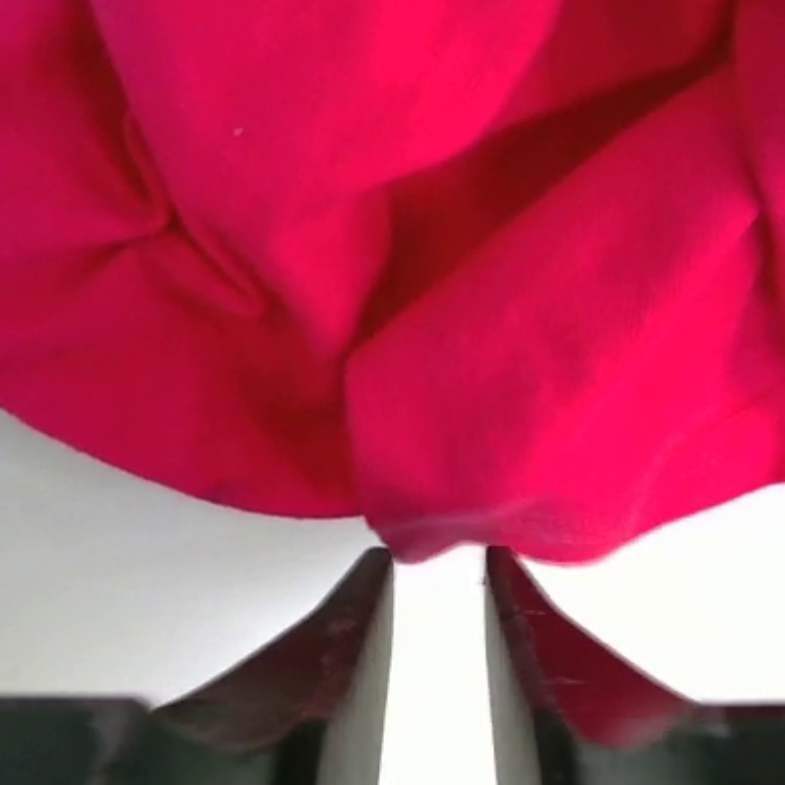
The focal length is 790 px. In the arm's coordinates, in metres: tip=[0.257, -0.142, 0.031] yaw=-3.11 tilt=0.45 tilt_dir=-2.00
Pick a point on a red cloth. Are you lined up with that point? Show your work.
Red cloth: at (543, 270)
Spot straight below the gripper: (412, 504)
Error right in the image: about 0.010 m
Error up in the image: about 0.062 m
Image right, in the arm's axes = (cos(yaw), sin(yaw)) = (cos(-3.11), sin(-3.11)) = (-1.000, -0.032)
Image up, in the arm's axes = (-sin(yaw), cos(yaw)) = (0.032, -1.000)
Move = error right * image right + error up * image up = 0.010 * (-1.000, -0.032) + 0.062 * (0.032, -1.000) = (-0.008, -0.062) m
New position = tip + move = (0.257, -0.142) + (-0.008, -0.062) = (0.249, -0.204) m
Length of the move = sqrt((-0.008)^2 + (-0.062)^2) = 0.063 m
Lined up (within 0.02 m)? 0.063 >= 0.02, so no
